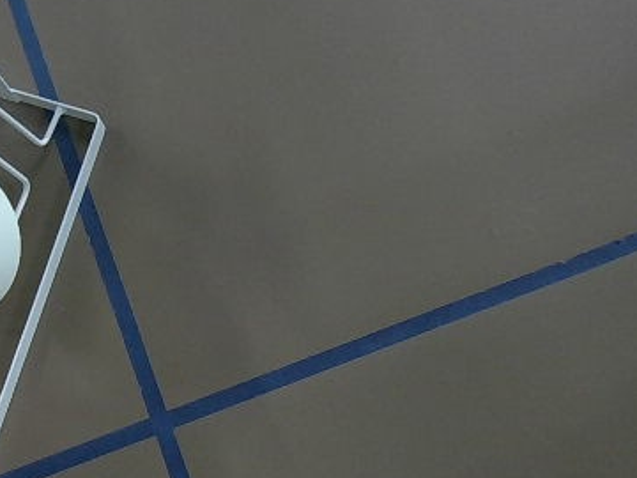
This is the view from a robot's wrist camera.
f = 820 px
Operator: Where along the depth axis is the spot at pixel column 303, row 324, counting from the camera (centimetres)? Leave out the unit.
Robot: 45.0
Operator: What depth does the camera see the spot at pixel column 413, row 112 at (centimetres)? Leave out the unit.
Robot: 48.1
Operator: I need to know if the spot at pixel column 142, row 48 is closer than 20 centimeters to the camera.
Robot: No
